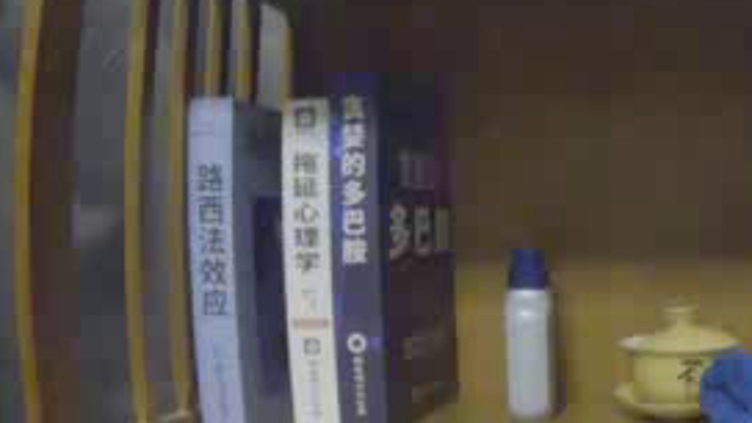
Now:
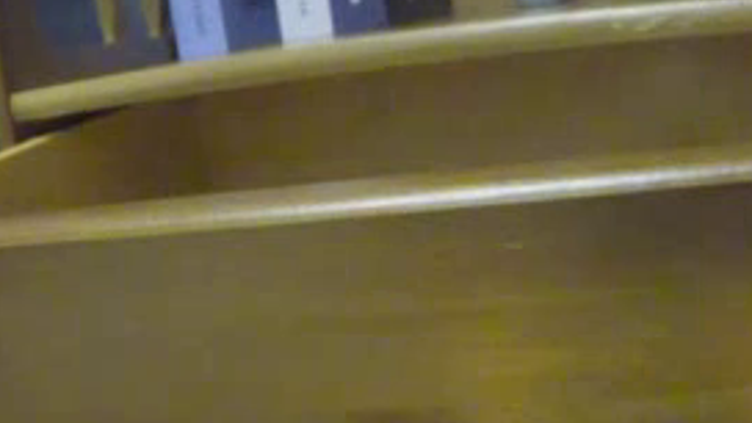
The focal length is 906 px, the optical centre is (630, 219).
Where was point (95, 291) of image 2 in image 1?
out of view
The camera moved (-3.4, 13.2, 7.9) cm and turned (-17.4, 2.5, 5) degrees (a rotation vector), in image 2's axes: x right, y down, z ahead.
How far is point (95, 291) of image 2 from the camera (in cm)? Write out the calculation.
Match in image 1: out of view, so can't triangulate
Depth ≈ 13.9 cm
